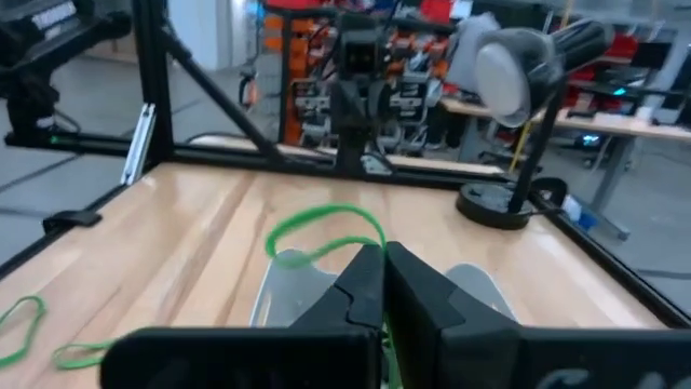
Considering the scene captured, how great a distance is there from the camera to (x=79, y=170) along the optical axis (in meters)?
2.409

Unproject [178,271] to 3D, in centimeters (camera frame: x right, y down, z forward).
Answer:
(-18.9, 8.4, 39.0)

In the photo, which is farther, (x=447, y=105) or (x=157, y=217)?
(x=447, y=105)

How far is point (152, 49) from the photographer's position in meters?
0.576

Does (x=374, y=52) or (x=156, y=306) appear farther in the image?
(x=374, y=52)

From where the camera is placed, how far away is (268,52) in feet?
8.658

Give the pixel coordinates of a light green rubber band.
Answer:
(323,229)

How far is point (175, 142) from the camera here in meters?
0.696

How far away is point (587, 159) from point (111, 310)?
14.033 feet

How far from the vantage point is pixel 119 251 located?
1.339ft

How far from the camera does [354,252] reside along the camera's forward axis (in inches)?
18.44

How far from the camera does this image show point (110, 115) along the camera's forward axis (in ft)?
9.703

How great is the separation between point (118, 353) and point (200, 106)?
390.1 cm

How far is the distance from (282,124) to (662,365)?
2.586m

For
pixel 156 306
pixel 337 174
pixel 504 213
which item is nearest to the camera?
pixel 156 306

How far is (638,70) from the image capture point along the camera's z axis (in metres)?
3.369

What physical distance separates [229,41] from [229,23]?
23.5 centimetres

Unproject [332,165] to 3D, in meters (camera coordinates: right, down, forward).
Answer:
(-0.031, -0.060, 0.697)
